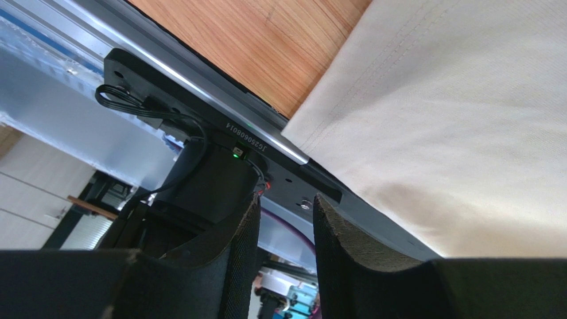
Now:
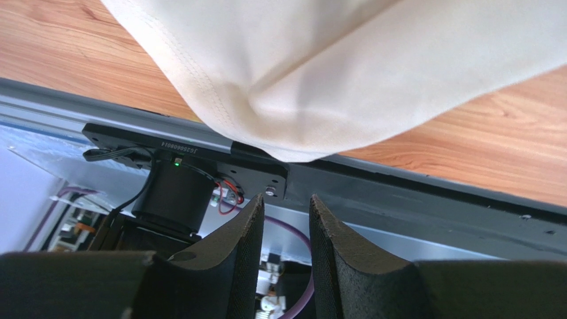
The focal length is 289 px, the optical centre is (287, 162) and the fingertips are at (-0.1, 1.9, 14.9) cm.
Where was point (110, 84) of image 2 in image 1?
[238, 45]
